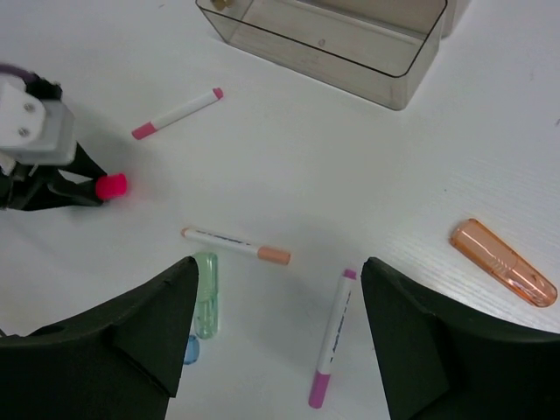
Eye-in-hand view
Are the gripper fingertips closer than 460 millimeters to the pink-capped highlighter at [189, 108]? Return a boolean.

true

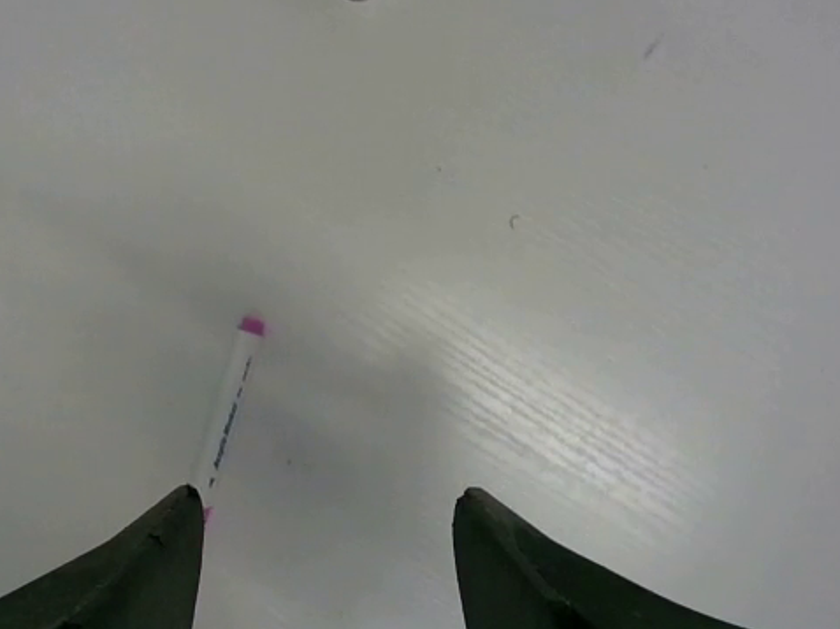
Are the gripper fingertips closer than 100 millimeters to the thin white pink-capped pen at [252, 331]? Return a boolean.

false

